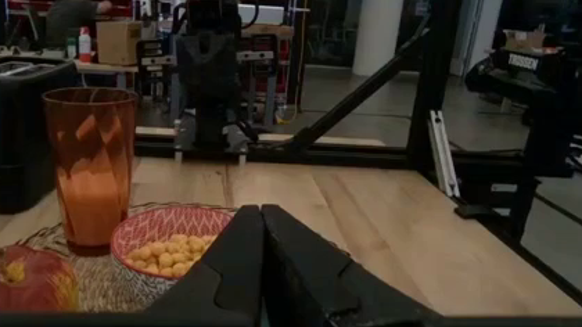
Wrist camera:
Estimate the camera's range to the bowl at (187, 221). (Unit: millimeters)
415
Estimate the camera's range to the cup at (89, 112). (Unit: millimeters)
405
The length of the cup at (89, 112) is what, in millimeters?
171
